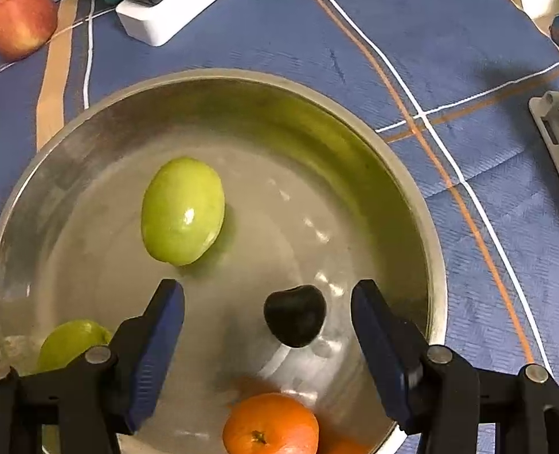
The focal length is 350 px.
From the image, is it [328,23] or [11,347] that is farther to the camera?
[328,23]

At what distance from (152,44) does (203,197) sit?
164mm

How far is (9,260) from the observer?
0.158 metres

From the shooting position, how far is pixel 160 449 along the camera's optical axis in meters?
0.147

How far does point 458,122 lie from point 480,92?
0.038m

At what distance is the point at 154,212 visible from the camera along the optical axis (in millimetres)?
151

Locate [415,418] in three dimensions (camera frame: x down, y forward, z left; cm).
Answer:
(4.3, 6.6, -3.1)

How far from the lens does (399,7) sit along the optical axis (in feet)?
0.757

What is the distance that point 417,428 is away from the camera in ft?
0.220

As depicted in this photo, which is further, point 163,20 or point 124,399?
point 163,20

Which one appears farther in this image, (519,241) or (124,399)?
(519,241)

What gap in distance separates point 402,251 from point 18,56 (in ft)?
1.182

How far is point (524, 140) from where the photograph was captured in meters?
0.187

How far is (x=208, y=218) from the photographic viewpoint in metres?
0.154

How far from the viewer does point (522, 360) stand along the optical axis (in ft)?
0.480

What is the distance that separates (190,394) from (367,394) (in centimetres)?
8.4

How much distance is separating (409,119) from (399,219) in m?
0.079

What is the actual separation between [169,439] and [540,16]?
0.460m

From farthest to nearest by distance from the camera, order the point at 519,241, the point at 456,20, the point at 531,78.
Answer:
1. the point at 456,20
2. the point at 531,78
3. the point at 519,241

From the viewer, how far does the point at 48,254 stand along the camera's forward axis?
0.178m

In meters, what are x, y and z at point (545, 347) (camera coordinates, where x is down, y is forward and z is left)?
(0.071, 0.146, -0.148)

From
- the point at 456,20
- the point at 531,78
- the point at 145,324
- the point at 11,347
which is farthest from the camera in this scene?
the point at 456,20

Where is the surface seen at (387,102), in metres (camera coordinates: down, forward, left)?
(-0.075, 0.200, -0.067)
